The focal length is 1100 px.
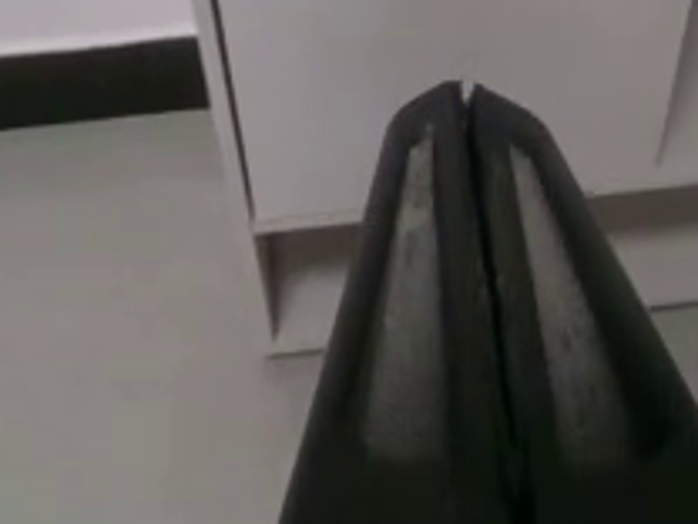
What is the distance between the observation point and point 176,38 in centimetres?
79.7

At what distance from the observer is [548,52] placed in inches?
21.07

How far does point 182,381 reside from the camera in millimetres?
715

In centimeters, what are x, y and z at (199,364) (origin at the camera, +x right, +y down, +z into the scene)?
(-9.9, 6.5, 72.0)

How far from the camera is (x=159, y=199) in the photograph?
79.1 cm

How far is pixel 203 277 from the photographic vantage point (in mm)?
757

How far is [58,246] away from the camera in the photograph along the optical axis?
775 mm

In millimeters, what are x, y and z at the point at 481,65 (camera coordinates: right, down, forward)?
(64, -98, 535)

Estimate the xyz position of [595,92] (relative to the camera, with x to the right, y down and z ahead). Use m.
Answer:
(0.127, -0.088, 0.560)

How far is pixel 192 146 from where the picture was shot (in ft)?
2.668

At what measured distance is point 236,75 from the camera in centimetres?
51.7

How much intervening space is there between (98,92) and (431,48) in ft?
1.236

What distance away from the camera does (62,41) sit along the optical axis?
2.606ft
